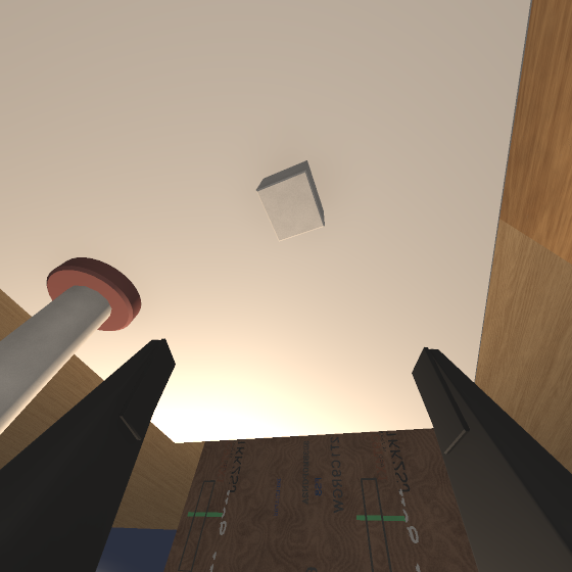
[request] Would you say the block at <291, 201> is behind the point at <78, 235>, depth-wise, from the camera's view? Yes or no?
[reply] No.
[request] Could you estimate how far the point at <571, 225> is from the camera? Roughly is fine. Reply in plain English.
[reply] Close to 564 millimetres.
[request] How much distance separates the camera from the point at <196, 371>? Roughly is fine. Reply in plain English.
[reply] Looks like 367 millimetres.
[request] Is it more than 300 millimetres from the camera to the point at <106, 99>? Yes or no?
[reply] No.
[request] How far are the point at <234, 295> and the block at <291, 201> from each other? Roughly is fine. Reply in plain English.
[reply] approx 135 millimetres
[request] What is the distance between the camera and the point at <60, 27>? Roughly is fine. Reply in plain English.
[reply] Close to 164 millimetres.
[request] distance camera the point at <234, 295>
Roughly is fine. Reply in plain English.
[reply] 280 millimetres or so.
[request] In this picture, how far from the camera is the point at <106, 240>? Roughly is fine. Reply in plain English.
[reply] 254 millimetres from the camera.
